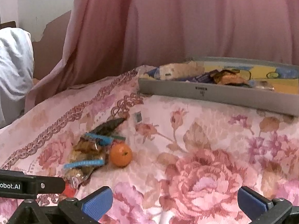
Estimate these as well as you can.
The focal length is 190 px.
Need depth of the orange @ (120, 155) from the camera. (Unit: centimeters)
28 centimeters.
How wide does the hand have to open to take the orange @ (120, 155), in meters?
0.04 meters.
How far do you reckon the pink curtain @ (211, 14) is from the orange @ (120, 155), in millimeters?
552 millimeters.
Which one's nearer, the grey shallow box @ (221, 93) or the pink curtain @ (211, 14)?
The grey shallow box.
